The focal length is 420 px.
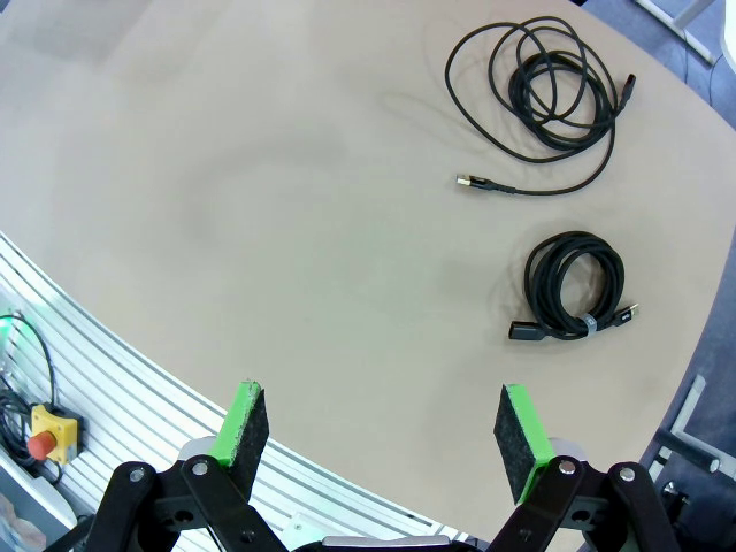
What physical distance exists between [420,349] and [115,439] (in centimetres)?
50.9

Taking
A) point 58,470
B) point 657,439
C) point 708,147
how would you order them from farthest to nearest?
point 657,439, point 58,470, point 708,147

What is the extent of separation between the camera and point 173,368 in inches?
15.32

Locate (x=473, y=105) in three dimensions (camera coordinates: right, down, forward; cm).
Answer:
(10.4, -18.1, 38.3)

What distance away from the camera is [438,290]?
38.2 cm

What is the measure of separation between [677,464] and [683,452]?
23.5cm

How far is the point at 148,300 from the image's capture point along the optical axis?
1.282 ft

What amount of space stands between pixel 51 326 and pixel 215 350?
0.40m

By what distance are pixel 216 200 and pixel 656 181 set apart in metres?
0.47

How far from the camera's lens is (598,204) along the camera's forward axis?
378 mm

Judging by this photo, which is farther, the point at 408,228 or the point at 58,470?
the point at 58,470

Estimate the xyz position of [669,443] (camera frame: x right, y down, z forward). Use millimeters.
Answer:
(1065, 559, 1123)

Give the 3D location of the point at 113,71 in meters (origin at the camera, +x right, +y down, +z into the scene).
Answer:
(-0.316, -0.264, 0.396)

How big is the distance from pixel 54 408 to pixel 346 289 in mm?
551

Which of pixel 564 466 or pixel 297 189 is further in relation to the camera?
pixel 297 189

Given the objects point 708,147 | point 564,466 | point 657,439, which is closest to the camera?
point 564,466

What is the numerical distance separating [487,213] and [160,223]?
32.8 centimetres

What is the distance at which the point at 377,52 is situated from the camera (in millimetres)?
386

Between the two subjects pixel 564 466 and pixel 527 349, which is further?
pixel 527 349

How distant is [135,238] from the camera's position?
392mm

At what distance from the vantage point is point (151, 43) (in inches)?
15.54

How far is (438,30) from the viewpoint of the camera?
38.4 centimetres

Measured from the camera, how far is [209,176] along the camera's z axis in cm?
39.0
